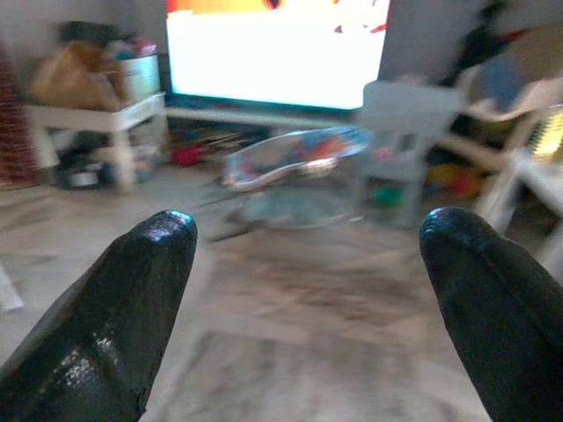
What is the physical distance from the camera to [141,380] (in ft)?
0.232

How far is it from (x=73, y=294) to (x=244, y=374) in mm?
959

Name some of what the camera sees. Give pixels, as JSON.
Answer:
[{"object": "lit screen", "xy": [272, 49]}]

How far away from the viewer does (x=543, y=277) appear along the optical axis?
6.6 centimetres

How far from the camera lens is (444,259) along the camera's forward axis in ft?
0.288

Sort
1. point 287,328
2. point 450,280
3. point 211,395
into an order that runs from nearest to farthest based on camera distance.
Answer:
1. point 450,280
2. point 211,395
3. point 287,328

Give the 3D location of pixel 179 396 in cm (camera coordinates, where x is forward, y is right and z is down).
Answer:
(87.3, -24.8, 46.1)

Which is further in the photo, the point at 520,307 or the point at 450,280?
the point at 450,280

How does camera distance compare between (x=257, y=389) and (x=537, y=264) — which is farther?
(x=257, y=389)

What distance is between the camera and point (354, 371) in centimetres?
94.1

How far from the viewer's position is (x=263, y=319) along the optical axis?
1.080m

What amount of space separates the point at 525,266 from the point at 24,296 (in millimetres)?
1374

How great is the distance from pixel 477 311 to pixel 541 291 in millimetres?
14

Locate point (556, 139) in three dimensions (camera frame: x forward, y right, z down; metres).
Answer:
(1.131, 0.877, -0.218)

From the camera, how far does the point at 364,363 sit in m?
0.962

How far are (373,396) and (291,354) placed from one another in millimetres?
231

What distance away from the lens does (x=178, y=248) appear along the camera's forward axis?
86mm

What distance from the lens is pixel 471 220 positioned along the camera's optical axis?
8.6 cm
